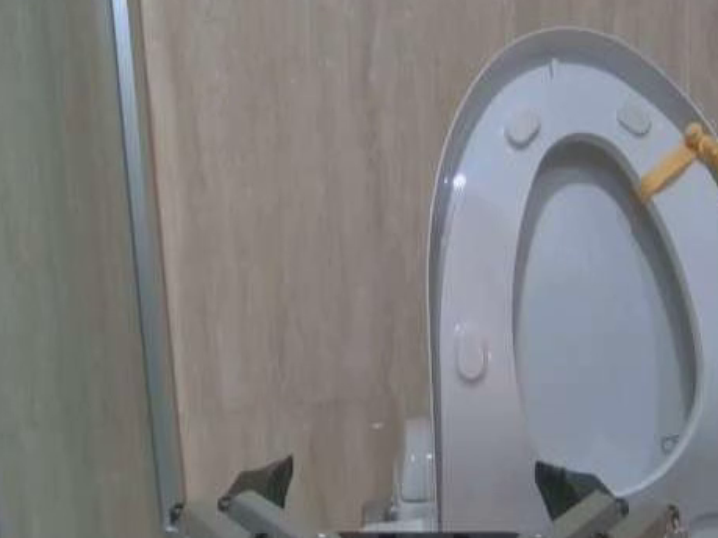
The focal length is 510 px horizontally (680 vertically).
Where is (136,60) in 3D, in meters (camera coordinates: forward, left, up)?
(0.809, 0.335, 0.236)

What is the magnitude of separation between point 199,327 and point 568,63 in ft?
2.059

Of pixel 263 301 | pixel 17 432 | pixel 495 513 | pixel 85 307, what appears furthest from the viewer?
pixel 263 301

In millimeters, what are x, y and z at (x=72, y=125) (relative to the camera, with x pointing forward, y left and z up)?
(755, 403, 150)

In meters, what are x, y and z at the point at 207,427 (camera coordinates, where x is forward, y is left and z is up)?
(0.863, 0.255, -0.203)

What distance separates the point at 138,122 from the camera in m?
0.806

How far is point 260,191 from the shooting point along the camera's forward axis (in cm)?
83.7

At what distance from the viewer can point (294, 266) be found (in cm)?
84.3

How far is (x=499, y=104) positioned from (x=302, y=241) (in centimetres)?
38.8

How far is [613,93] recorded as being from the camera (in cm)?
55.0

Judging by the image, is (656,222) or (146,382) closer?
(656,222)

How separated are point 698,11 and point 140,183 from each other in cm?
92.6

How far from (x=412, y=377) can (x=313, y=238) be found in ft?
0.791

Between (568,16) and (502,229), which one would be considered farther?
(568,16)

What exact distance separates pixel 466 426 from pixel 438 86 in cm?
47.6

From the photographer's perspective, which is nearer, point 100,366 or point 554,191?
point 554,191

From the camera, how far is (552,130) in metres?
0.539

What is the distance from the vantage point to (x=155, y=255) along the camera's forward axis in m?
0.832

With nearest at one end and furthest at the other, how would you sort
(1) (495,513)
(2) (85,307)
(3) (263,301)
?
(1) (495,513)
(2) (85,307)
(3) (263,301)

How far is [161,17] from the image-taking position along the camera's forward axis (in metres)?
0.828

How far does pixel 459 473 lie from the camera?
0.489 m

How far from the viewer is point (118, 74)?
0.797m

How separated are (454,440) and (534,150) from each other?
0.245 meters
